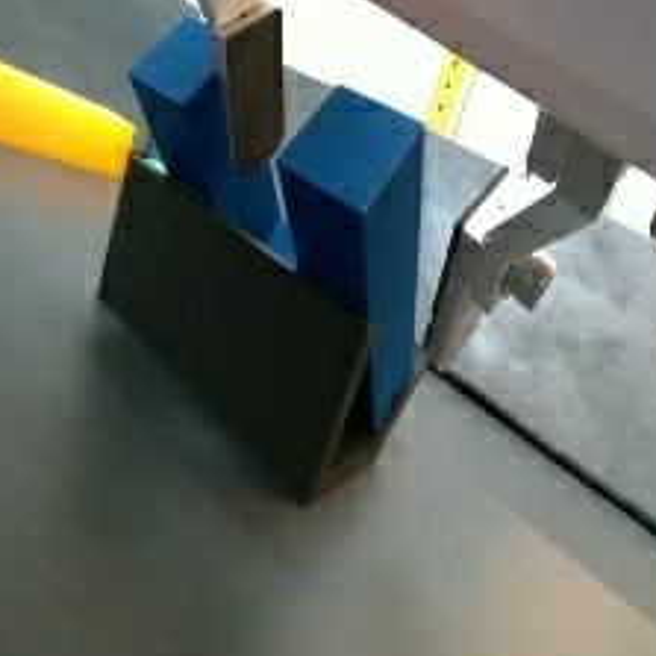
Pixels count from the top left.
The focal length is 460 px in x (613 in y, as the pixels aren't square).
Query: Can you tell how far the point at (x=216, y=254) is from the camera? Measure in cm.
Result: Close to 16.4 cm.
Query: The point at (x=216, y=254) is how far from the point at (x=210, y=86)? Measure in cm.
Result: About 4.2 cm.
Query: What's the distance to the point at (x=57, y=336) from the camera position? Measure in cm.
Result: The camera is 15.6 cm from the point at (x=57, y=336).
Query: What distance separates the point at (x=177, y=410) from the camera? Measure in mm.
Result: Somewhere near 157 mm.
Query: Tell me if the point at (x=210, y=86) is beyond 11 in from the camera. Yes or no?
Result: no
